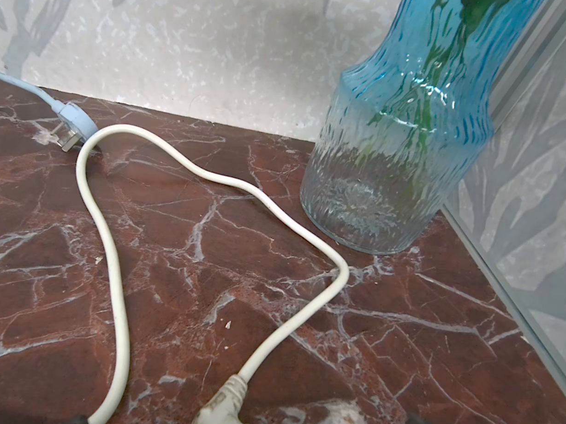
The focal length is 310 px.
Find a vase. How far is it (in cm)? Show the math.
Location: (406, 132)
Endpoints: (353, 67), (493, 126)
Apparent size = √((493 - 353)² + (126 - 67)²) = 152 px
Real size ≈ 10.9 cm
Depth = focal length × real size / apparent size = 310 × 10.9 / 152 = 22.2 cm
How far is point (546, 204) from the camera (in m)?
0.345
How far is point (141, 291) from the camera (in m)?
0.214
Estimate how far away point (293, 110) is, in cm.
42.9
